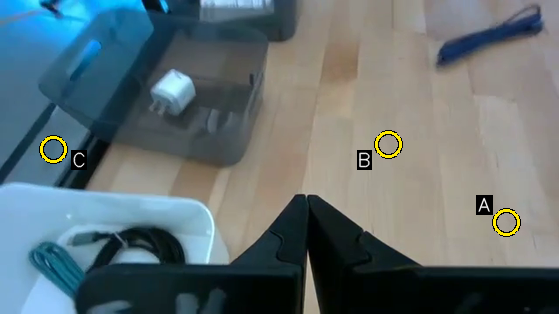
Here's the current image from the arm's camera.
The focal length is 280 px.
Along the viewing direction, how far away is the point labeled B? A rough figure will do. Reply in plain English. Looks like 31 centimetres.
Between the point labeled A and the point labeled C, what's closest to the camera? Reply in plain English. The nearer one is the point labeled A.
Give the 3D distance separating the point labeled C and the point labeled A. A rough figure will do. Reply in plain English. The distance is about 181 centimetres.
